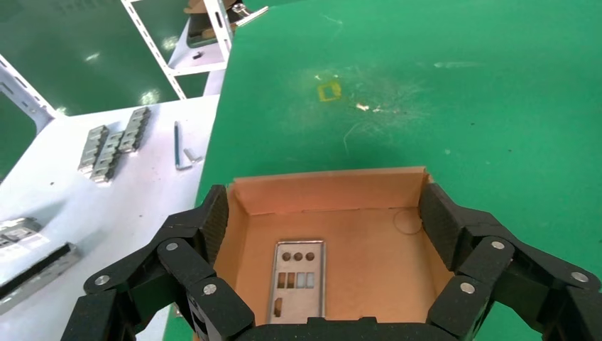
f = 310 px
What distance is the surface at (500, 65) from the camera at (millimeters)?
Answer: Approx. 399 mm.
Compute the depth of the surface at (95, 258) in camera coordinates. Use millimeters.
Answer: Approx. 457 mm.
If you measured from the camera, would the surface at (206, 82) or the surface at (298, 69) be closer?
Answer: The surface at (298, 69).
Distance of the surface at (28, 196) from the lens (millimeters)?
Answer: Approx. 562 mm.
